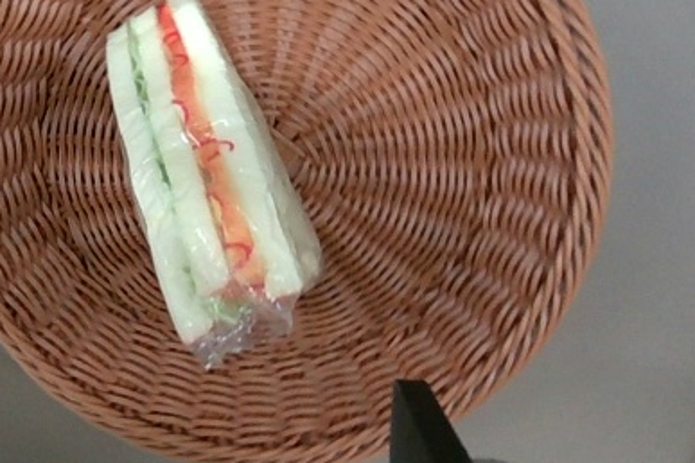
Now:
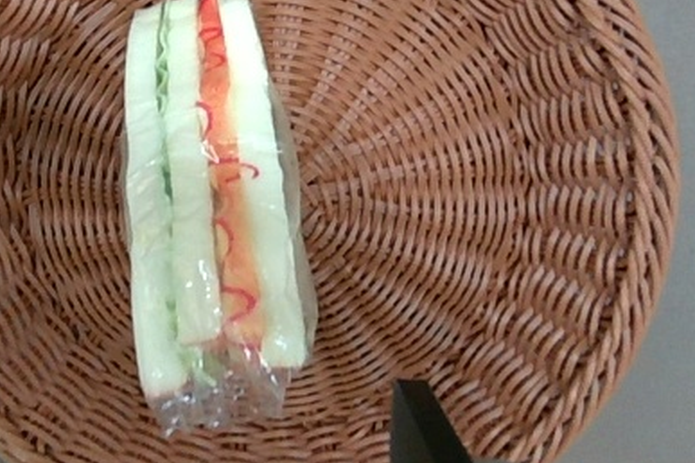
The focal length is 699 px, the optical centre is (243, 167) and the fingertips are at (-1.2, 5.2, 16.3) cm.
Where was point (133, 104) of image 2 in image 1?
[122, 115]
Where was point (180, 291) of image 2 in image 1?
[190, 256]
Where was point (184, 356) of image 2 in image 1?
[204, 305]
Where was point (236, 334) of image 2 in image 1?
[240, 279]
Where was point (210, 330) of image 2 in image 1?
[218, 280]
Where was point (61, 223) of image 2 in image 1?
[97, 225]
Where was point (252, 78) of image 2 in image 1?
[211, 68]
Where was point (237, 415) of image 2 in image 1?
[255, 341]
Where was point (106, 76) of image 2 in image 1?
[100, 94]
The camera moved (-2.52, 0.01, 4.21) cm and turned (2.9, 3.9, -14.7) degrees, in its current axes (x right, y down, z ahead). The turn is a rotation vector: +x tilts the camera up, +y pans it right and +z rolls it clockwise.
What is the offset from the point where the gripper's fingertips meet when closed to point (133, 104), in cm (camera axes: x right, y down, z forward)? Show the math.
Match in image 1: (122, 115)
Lens distortion: small
Corrected for the turn = (122, 115) rotated by (-2.9, -3.9, 14.7) degrees = (86, 114)
Parallax in x = 86 - 133 = -47 px
Pixels from centre = 86 - 243 = -157 px
Depth = (focal length × move right - pixels from centre × move ahead) / parallax = (699 × (-2.52) - (-157) × 4.21) / (-47) = (-1761.48 - (-660.97)) / (-47) = -1100.51 / (-47) = 23.4 cm
Right of the camera = (x - centre x) × depth / focal length = (133 - 243) × 23.4 / 699 = -3.7 cm
Down from the camera = (y - centre y) × depth / focal length = (104 - 167) × 23.4 / 699 = -2.1 cm
From the fingertips = (right, down, depth) - fingertips = (-3.7, -2.1, 23.4) - (-1.2, 5.2, 16.3) = (-2.5, -7.3, 7.1) cm
Would the fingertips close on that exact spot? no
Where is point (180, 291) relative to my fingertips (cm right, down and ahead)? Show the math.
Match in image 1: (190, 256)
Lens distortion: small
Corrected for the turn = (190, 256) rotated by (-2.9, -3.9, 14.7) degrees = (116, 270)
Parallax in x = 116 - 180 = -64 px
Pixels from centre = 116 - 243 = -127 px
Depth = (focal length × move right - pixels from centre × move ahead) / parallax = (699 × (-2.52) - (-127) × 4.21) / (-64) = (-1761.48 - (-534.67)) / (-64) = -1226.81 / (-64) = 19.2 cm
Right of the camera = (x - centre x) × depth / focal length = (180 - 243) × 19.2 / 699 = -1.7 cm
Down from the camera = (y - centre y) × depth / focal length = (291 - 167) × 19.2 / 699 = 3.4 cm
From the fingertips = (right, down, depth) - fingertips = (-1.7, 3.4, 19.2) - (-1.2, 5.2, 16.3) = (-0.5, -1.8, 2.9) cm
Would the fingertips close on that exact spot? no
